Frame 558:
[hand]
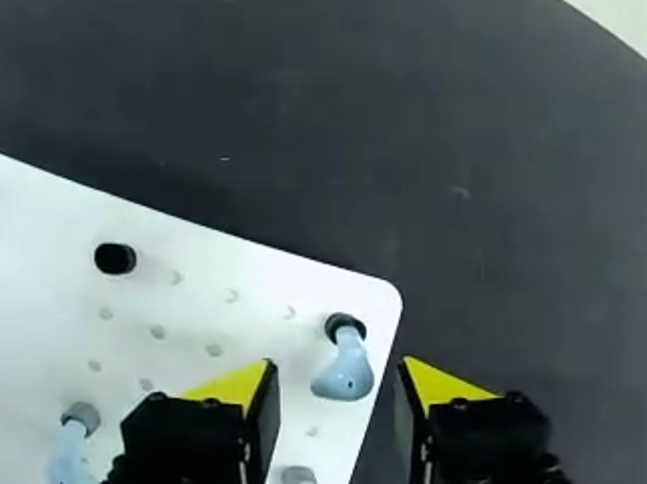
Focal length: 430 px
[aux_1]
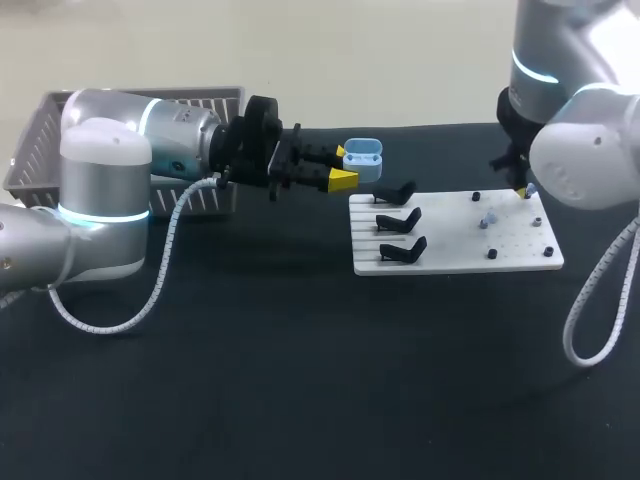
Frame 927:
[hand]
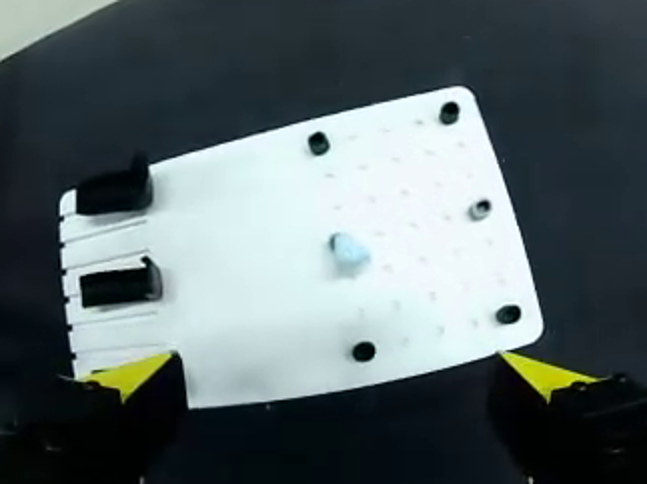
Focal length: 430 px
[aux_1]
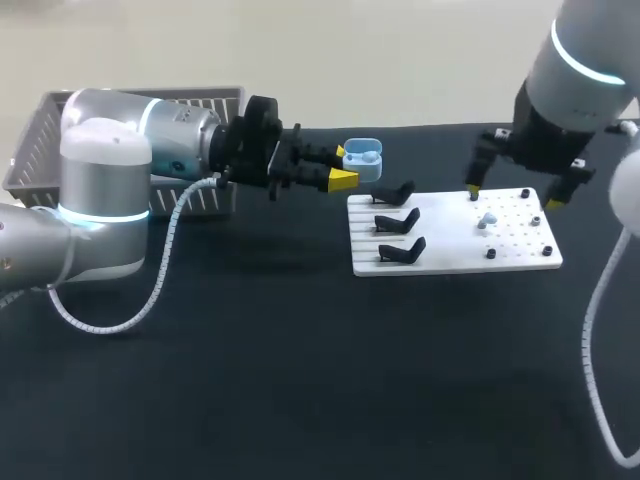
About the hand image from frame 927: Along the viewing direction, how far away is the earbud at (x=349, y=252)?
The earbud at (x=349, y=252) sits 21.8 cm from the camera.
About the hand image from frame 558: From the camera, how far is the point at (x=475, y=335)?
Seen from the camera, the point at (x=475, y=335) lies at a depth of 16.4 cm.
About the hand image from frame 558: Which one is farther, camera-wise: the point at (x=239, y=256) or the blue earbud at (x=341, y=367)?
Of the point at (x=239, y=256) and the blue earbud at (x=341, y=367), the one with the larger depth is the point at (x=239, y=256).
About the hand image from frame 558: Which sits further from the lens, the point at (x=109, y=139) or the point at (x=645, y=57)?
Between the point at (x=109, y=139) and the point at (x=645, y=57), the one that lies farther from the camera is the point at (x=645, y=57).
